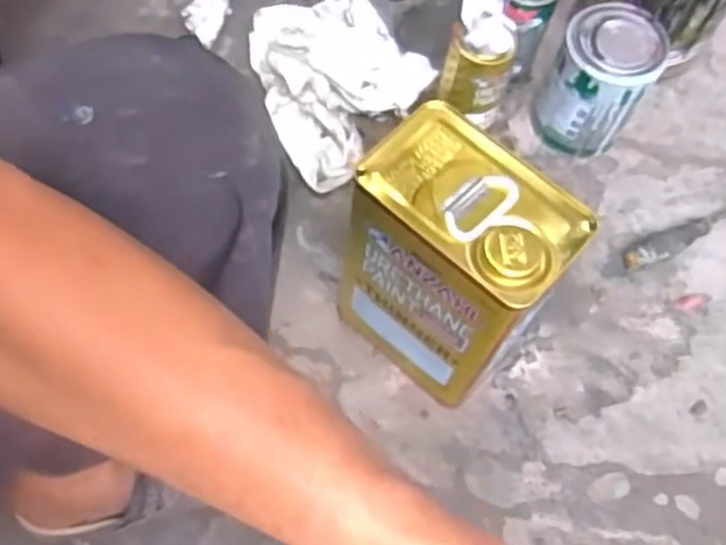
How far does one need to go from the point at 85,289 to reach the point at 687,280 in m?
0.740

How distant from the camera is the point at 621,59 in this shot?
2.625ft

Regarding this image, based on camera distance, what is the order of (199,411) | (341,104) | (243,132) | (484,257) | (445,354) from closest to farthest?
(199,411)
(243,132)
(484,257)
(445,354)
(341,104)

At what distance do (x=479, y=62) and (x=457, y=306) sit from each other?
0.315 metres

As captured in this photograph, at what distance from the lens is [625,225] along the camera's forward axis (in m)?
0.861

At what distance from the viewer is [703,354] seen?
809 mm

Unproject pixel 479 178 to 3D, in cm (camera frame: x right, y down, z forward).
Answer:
(8.7, -7.0, 58.5)

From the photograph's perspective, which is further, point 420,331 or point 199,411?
point 420,331

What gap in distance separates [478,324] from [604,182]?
0.377m

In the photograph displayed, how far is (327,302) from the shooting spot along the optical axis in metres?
0.806

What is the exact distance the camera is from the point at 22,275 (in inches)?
9.44

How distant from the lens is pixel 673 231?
33.30 inches

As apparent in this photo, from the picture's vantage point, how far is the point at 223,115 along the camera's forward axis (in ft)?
1.085

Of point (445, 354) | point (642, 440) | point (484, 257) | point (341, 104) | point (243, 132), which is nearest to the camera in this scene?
point (243, 132)

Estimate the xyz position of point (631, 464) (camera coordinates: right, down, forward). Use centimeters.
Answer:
(25.9, 18.6, 74.6)

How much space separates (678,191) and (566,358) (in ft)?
0.830

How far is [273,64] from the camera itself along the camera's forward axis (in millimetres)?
908

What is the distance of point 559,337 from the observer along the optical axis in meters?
0.802

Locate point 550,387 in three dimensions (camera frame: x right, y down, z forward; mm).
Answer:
(189, 116, 776)

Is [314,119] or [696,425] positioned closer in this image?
[696,425]

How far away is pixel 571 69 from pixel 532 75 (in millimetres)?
145

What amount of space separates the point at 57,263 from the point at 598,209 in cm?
72.3

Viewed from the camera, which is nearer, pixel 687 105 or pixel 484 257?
pixel 484 257
